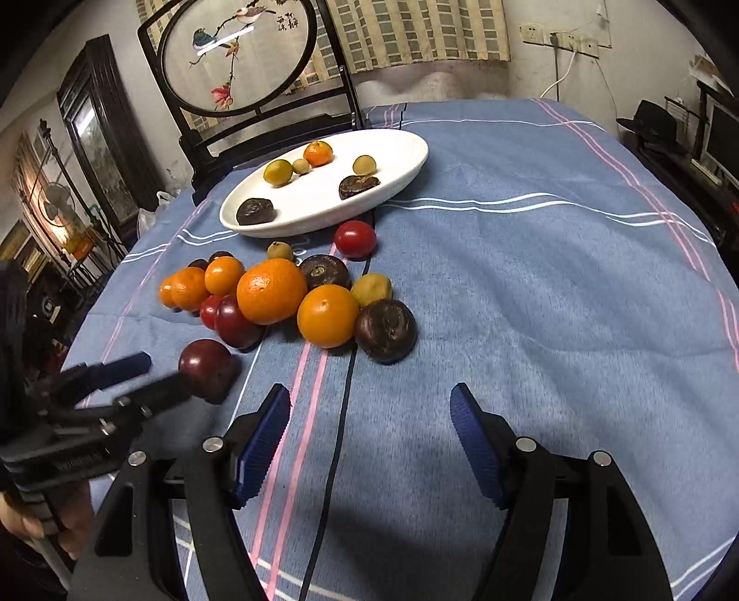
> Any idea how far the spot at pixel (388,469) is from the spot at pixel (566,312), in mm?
139 millimeters.
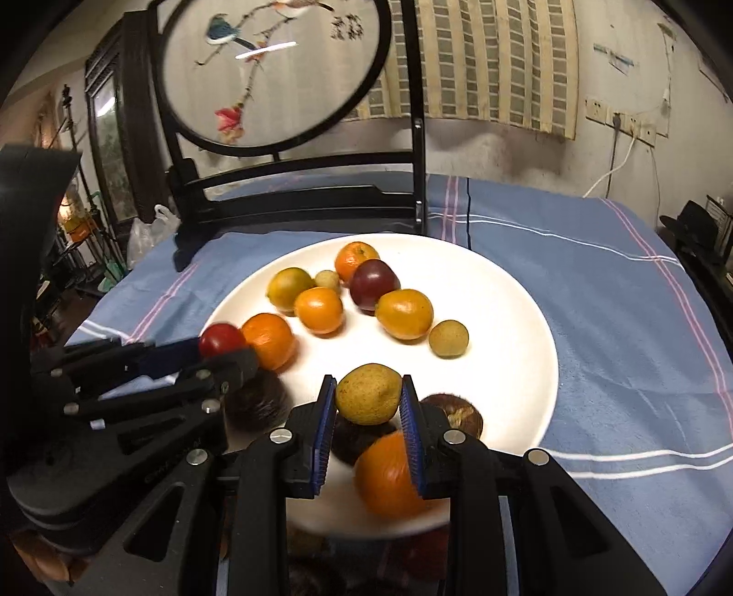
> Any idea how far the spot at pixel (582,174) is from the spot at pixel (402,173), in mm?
744 millimeters.
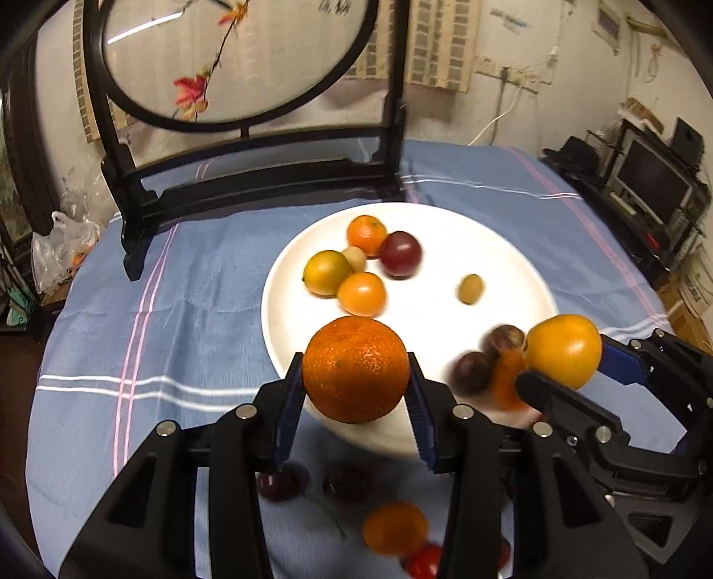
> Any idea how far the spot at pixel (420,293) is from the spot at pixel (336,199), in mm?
177 millimeters.
